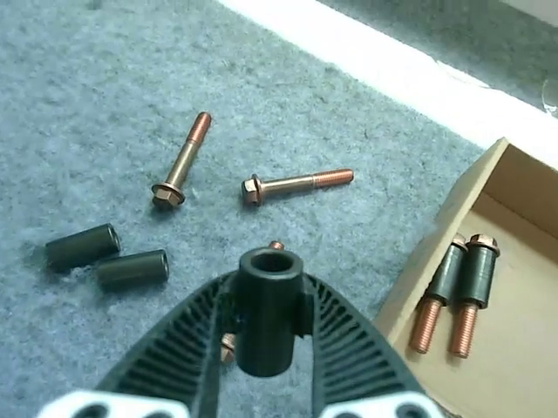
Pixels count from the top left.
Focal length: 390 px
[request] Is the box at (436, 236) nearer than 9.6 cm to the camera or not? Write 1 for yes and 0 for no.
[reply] 0
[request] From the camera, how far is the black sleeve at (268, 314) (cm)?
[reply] approx. 11.8 cm
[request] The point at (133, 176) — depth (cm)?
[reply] approx. 25.3 cm
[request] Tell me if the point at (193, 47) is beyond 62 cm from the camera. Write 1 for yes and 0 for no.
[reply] 0
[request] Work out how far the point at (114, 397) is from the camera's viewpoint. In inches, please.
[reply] approx. 2.8 in
